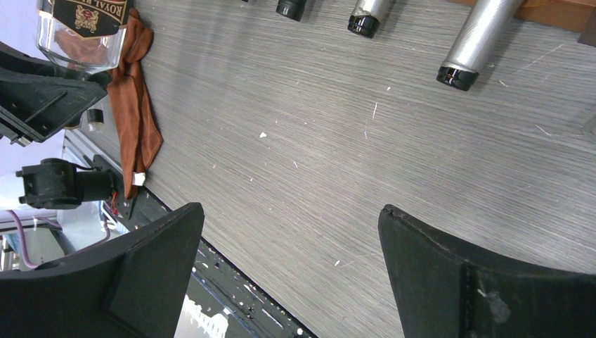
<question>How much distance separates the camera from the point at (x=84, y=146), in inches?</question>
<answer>Approx. 29.3 in.</answer>
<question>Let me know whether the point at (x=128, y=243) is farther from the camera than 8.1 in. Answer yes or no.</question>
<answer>No.</answer>
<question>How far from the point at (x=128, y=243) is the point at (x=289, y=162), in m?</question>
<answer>Approx. 0.291 m.</answer>
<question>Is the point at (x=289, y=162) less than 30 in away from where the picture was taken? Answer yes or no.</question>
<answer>Yes.</answer>
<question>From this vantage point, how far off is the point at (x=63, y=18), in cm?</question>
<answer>Approx. 25.9 cm.</answer>
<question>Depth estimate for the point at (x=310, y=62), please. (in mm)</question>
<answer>Approx. 356 mm.</answer>
